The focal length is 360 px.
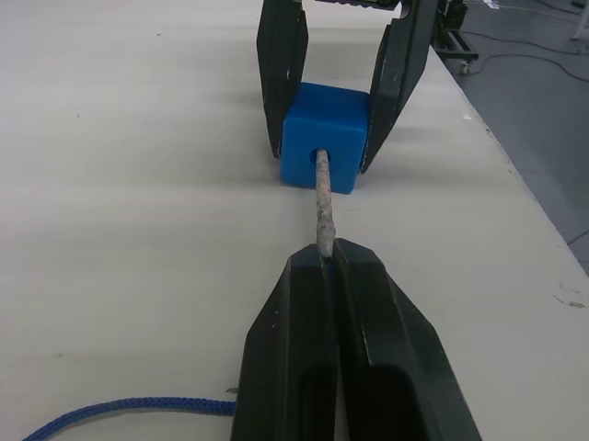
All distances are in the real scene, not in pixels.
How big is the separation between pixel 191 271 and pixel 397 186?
0.083 m

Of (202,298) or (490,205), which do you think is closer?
(202,298)

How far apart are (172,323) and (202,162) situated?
74mm

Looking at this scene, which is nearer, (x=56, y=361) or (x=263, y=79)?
(x=56, y=361)

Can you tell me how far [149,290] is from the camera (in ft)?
0.344

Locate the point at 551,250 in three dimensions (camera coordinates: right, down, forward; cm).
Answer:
(8.6, 1.0, 11.9)

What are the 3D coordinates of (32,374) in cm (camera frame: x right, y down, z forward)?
(-6.5, 3.8, 8.9)

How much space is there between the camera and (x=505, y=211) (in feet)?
0.436

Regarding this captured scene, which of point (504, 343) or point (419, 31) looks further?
point (419, 31)

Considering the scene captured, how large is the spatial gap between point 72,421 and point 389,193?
0.385 feet

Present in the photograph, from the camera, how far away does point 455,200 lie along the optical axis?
13.6 centimetres

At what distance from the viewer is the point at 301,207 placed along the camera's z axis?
132 millimetres

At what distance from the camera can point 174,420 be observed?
8.1 centimetres

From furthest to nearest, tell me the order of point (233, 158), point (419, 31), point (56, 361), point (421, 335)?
point (233, 158)
point (419, 31)
point (56, 361)
point (421, 335)

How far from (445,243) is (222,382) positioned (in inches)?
3.21

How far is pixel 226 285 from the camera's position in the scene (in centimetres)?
10.6

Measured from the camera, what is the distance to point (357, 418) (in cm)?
6.4

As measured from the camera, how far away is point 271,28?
12.6 cm

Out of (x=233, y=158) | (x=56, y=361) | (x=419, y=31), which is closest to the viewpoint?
(x=56, y=361)

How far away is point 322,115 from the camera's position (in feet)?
0.409

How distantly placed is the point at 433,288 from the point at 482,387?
0.096 ft

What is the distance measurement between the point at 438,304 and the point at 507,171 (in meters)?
0.081

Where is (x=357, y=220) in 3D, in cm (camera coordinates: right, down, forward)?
(2.2, 0.1, 12.7)
